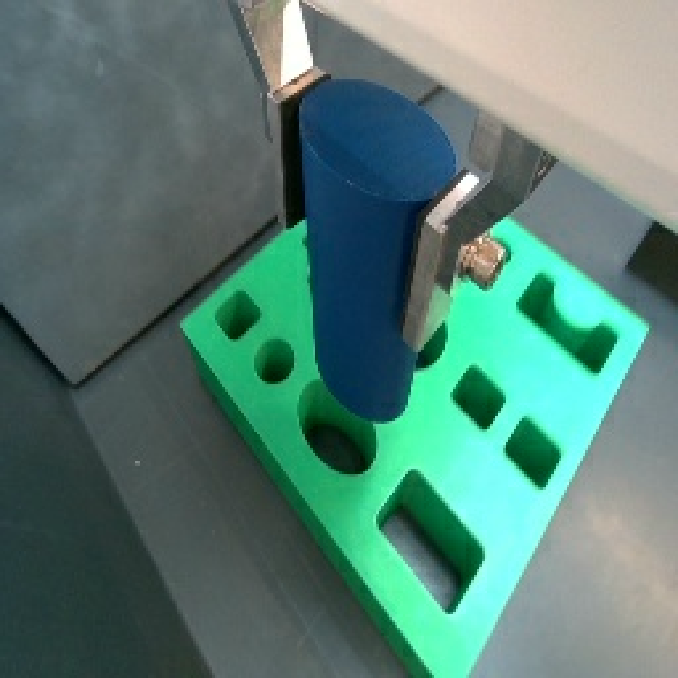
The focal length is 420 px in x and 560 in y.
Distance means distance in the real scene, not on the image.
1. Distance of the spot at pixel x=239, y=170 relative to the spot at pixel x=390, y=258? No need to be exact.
roughly 280 mm
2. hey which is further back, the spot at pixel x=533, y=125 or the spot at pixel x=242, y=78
That would be the spot at pixel x=242, y=78.
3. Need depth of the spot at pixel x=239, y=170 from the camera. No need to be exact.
The camera is 376 mm from the spot at pixel x=239, y=170.
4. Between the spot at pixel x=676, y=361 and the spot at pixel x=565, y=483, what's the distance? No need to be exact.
About 180 mm apart.
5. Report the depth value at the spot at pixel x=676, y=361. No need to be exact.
Roughly 336 mm.
